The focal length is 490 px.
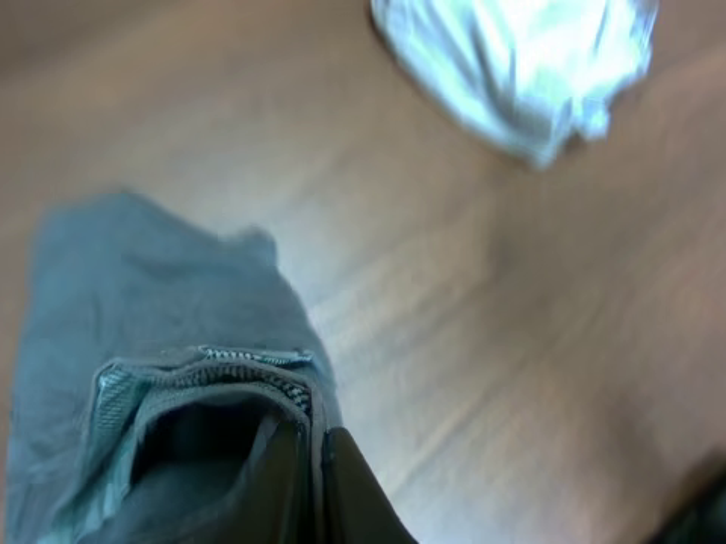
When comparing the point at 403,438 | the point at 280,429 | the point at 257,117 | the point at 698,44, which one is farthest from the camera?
the point at 698,44

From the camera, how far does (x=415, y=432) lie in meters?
0.479

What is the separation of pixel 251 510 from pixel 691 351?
0.627 metres

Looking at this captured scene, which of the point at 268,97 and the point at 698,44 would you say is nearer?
the point at 268,97

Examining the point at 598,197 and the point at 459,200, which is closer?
the point at 459,200

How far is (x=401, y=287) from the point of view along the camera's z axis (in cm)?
50.6

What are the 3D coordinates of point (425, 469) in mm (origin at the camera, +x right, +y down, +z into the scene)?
(59, 188, 474)

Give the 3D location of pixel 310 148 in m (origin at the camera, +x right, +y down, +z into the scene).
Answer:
(-0.056, -0.130, 0.517)

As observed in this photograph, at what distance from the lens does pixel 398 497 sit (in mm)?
463

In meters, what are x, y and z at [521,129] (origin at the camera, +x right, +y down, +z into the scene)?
(0.169, -0.154, 0.546)

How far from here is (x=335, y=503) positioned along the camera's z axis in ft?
0.210

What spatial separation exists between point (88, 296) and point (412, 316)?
0.298 m

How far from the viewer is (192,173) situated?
0.484 metres

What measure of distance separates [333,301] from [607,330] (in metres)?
0.296

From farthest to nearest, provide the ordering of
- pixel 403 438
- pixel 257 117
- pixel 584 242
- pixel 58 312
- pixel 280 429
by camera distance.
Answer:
pixel 584 242 > pixel 257 117 > pixel 403 438 > pixel 58 312 > pixel 280 429

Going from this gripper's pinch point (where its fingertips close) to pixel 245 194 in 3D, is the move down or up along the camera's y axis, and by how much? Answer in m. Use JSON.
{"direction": "up", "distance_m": 0.113}

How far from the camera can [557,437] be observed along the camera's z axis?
510mm

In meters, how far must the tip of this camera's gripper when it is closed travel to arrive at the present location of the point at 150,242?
0.356

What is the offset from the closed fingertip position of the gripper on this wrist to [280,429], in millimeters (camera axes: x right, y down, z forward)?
(-5, -6, -9)

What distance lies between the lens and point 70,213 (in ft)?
1.470

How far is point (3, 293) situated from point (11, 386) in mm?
85

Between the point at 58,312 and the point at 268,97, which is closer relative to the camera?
the point at 58,312

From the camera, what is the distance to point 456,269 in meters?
0.524

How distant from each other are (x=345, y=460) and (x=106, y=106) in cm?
51.8

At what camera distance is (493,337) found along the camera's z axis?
51.7cm

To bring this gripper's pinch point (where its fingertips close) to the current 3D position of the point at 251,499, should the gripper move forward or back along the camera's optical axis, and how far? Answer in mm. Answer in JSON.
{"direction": "back", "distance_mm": 32}

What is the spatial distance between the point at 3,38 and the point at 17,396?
0.338 metres
